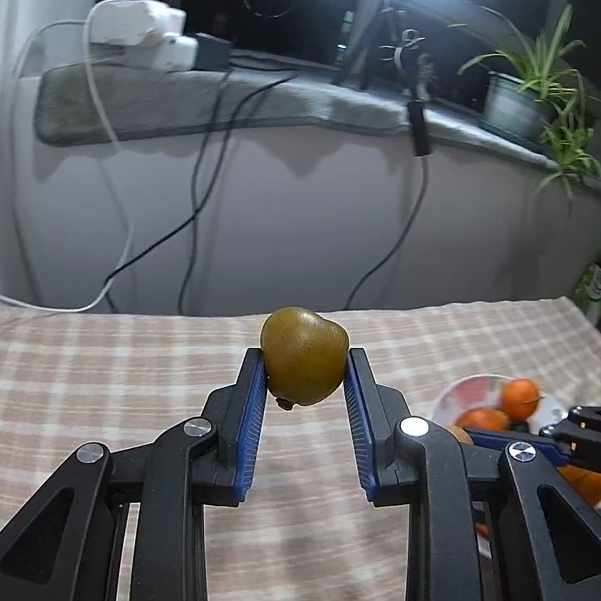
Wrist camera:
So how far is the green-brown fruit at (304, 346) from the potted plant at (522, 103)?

About 62.6 cm.

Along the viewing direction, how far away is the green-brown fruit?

About 10.8 cm.

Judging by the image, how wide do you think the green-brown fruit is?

About 2.7 cm.

